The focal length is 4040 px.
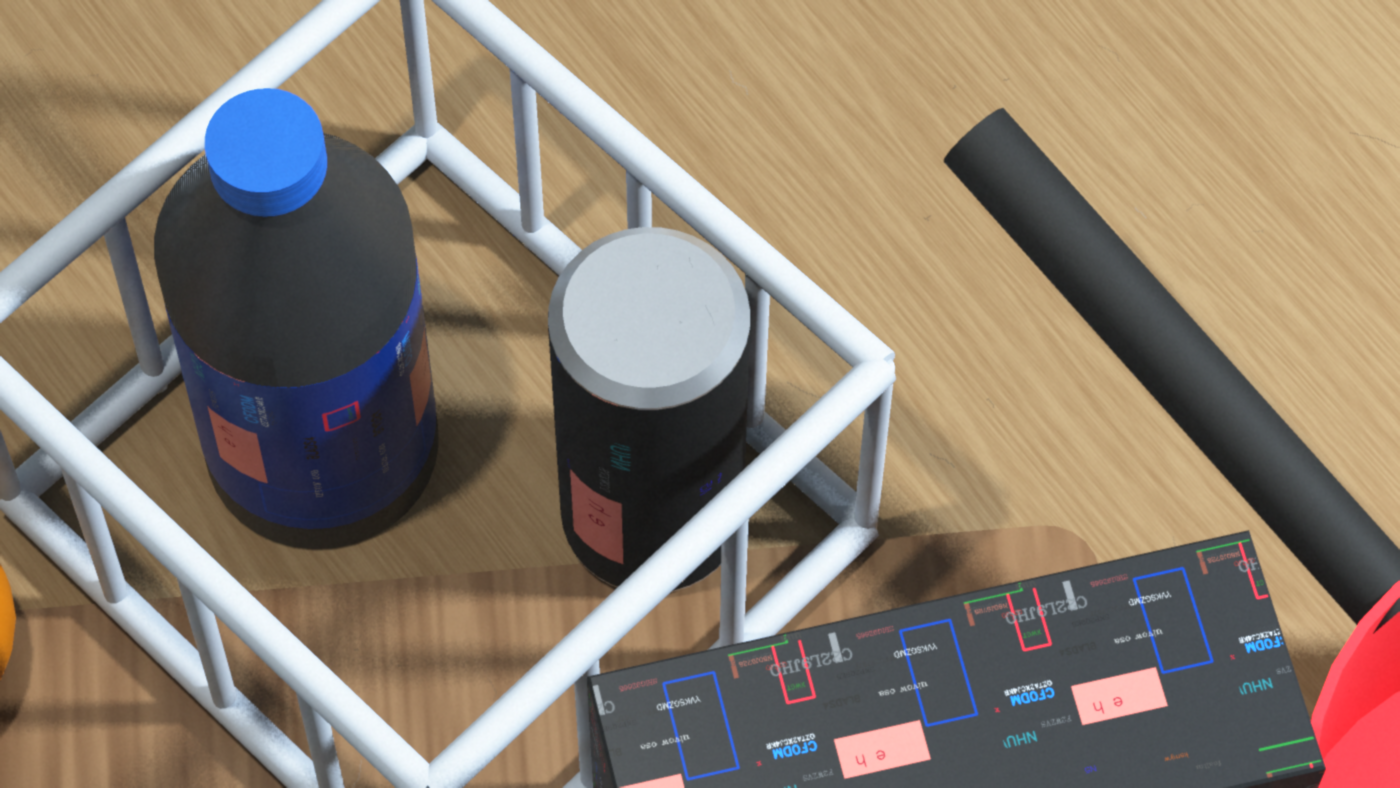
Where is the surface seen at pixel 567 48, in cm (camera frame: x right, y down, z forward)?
(-4.1, -10.6, 124.4)

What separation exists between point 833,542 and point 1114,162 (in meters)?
0.158

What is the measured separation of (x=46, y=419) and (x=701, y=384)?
172mm

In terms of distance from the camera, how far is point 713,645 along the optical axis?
114.9 centimetres

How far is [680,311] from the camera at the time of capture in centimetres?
105.5

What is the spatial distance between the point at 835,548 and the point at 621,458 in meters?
0.104

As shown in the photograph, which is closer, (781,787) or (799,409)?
(781,787)

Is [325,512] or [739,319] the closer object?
[739,319]

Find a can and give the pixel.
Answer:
(646, 393)

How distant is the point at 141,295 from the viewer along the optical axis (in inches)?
44.79

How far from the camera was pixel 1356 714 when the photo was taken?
113.8 cm

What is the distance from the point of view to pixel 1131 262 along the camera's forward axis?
42.75 inches

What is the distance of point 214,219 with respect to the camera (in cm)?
104.0

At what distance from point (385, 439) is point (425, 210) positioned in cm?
11.8

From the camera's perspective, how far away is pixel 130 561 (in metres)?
1.171

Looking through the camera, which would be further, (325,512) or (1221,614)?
(325,512)

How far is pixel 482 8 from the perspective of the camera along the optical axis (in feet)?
3.655

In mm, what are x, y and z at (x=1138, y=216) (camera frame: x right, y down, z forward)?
(132, -54, 1220)
